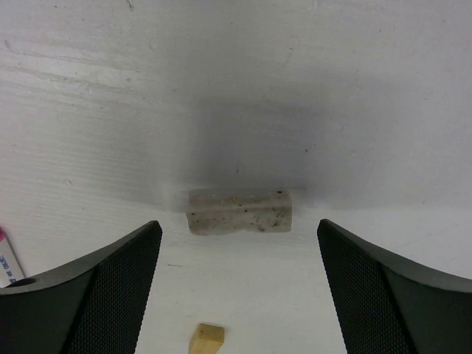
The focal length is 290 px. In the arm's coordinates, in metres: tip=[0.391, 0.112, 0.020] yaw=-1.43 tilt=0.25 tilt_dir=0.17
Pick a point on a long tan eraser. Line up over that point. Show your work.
Long tan eraser: at (207, 341)
Where the gripper would land: (239, 216)
Gap right in the image ≈ -0.026 m
Gap up in the image ≈ -0.136 m
Image right, in the arm's axes = (cos(yaw), sin(yaw)) = (cos(-1.43), sin(-1.43)) = (0.140, -0.990)
Image up, in the arm's axes = (-sin(yaw), cos(yaw)) = (0.990, 0.140)
Move = gap right × image right + gap up × image up = -0.026 × (0.140, -0.990) + (-0.136) × (0.990, 0.140) = (-0.138, 0.007) m
New position = tip + move = (0.391, 0.112) + (-0.138, 0.007) = (0.253, 0.119) m
Distance to move = √((-0.138)² + 0.007²) = 0.138 m
Already lined up (within 0.02 m)? 0.138 ≥ 0.02, so no
